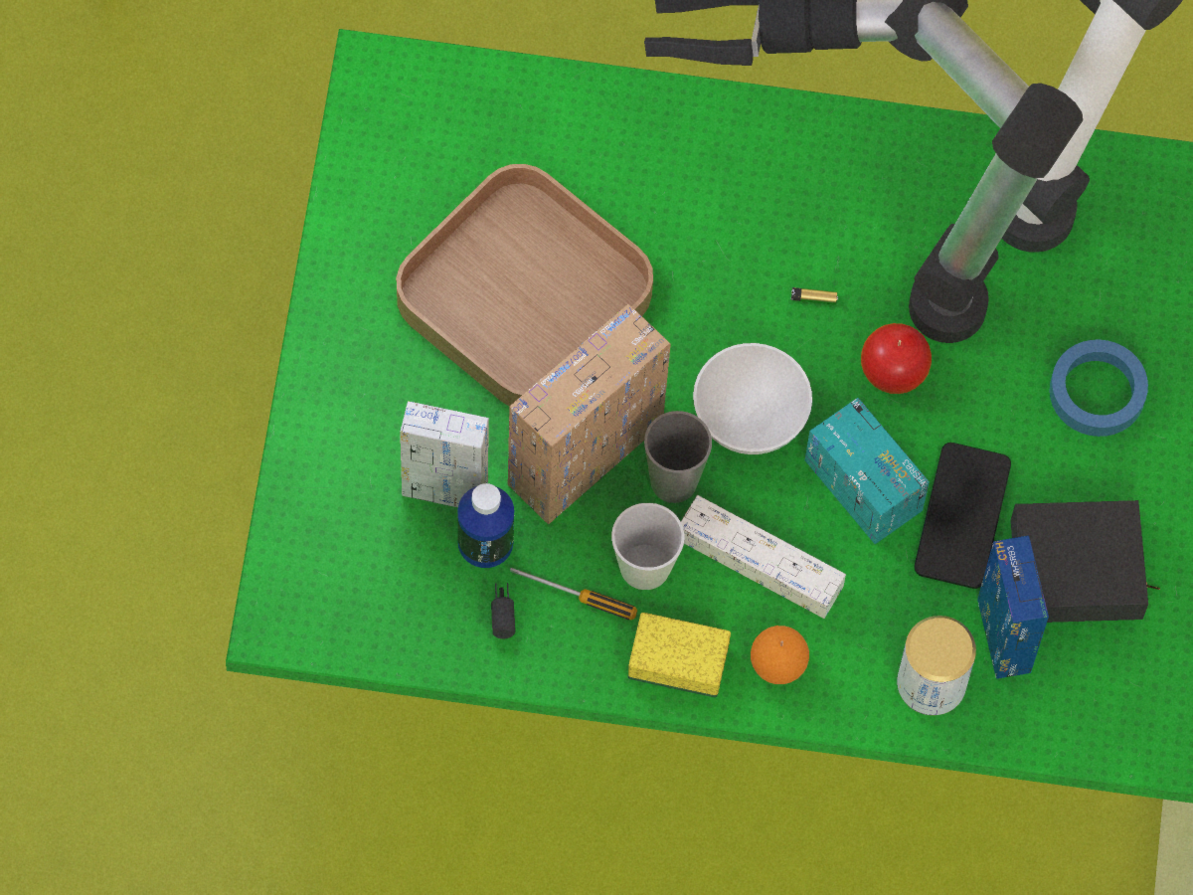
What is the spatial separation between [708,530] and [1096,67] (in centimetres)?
64.2

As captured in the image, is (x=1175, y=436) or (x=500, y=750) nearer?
(x=1175, y=436)

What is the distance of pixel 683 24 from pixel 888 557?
1426mm

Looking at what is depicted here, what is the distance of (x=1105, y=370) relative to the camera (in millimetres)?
5151

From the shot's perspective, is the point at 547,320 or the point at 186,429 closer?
the point at 547,320

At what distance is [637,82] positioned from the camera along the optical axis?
17.316 ft

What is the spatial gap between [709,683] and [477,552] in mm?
286

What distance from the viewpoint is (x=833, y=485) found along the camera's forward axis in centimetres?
506.4

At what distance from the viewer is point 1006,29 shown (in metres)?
6.30

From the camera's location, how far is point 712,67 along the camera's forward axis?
20.557 feet

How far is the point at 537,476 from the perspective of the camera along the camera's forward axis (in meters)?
4.97

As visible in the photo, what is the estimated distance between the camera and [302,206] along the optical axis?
6.17m

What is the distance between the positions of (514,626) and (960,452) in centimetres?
52.9

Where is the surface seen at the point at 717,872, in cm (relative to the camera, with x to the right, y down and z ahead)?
(15.0, 52.8, 581.7)

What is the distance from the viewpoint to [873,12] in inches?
194.86

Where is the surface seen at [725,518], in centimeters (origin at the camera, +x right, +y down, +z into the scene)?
(13.8, 7.6, 502.9)
